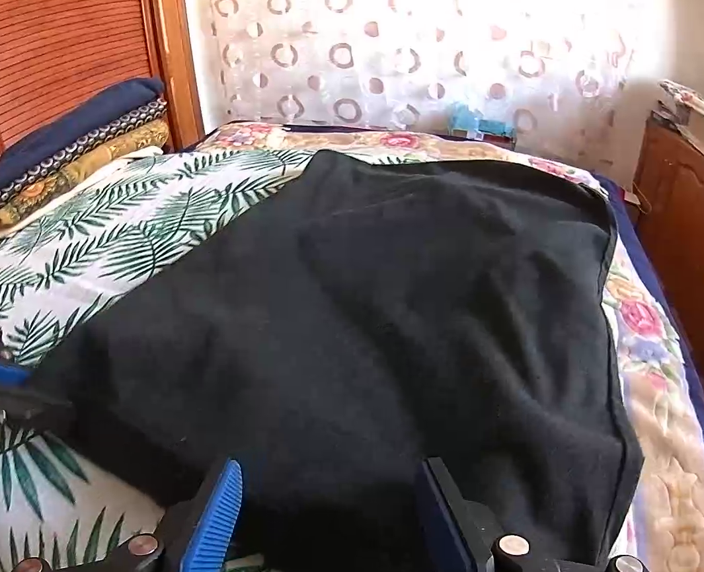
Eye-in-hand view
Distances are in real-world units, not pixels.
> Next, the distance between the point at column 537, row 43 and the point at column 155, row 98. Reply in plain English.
approx 1.787 m
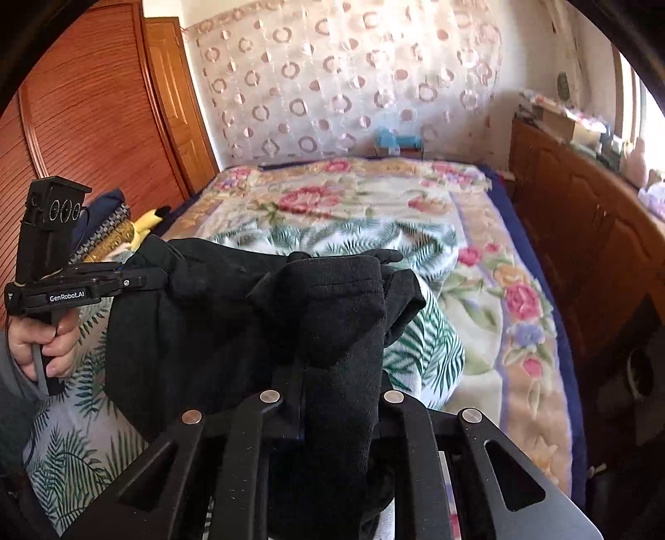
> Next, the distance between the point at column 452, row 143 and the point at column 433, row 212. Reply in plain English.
approx 1.063 m
